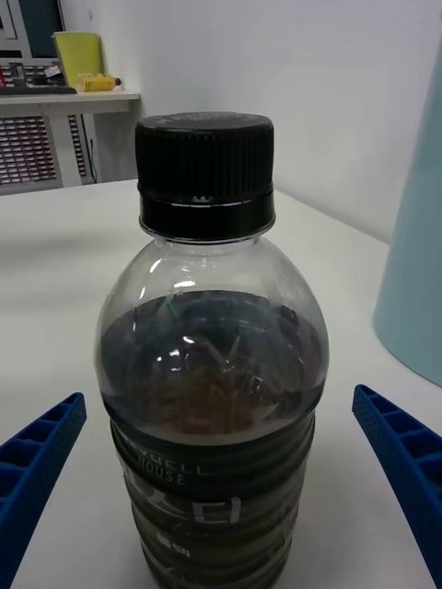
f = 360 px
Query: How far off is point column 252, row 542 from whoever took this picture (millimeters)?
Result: 116 millimeters
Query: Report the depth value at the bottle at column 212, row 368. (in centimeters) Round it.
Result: 9 centimeters
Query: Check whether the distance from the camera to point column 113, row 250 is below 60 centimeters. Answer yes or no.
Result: yes
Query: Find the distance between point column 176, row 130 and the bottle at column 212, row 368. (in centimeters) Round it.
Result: 5 centimeters
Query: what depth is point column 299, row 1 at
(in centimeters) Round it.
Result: 51 centimeters
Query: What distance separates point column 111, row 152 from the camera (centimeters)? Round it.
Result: 209 centimeters
